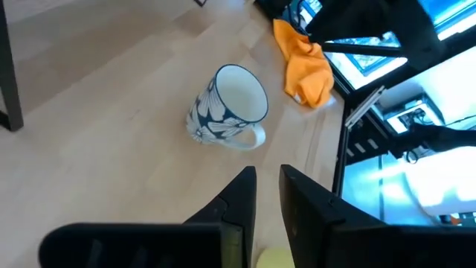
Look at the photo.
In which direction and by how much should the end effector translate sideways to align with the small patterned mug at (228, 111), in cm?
left 2.4
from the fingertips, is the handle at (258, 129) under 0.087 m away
Nope.
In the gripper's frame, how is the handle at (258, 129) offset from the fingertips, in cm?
right 1.2, down 4.1, forward 19.6
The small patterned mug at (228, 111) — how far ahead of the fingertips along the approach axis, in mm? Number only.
179
